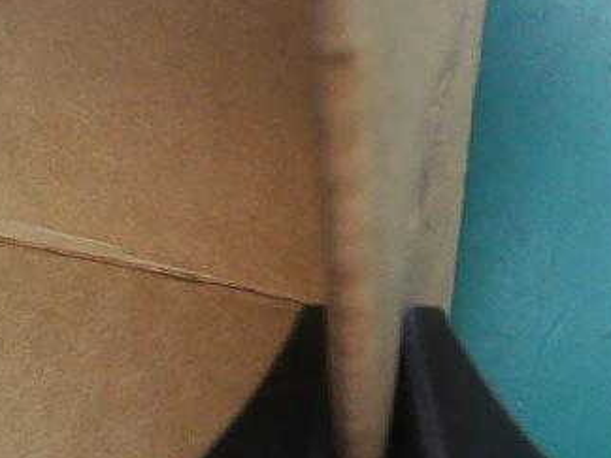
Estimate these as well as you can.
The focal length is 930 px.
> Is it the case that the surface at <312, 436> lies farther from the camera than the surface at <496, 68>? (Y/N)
N
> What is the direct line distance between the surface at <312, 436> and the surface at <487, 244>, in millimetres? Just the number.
165
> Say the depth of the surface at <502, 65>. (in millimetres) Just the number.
235
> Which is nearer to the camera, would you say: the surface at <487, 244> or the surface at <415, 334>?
surface at <415, 334>
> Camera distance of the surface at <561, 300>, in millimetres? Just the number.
245
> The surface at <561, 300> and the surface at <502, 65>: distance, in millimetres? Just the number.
64
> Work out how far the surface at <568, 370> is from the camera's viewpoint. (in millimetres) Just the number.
249
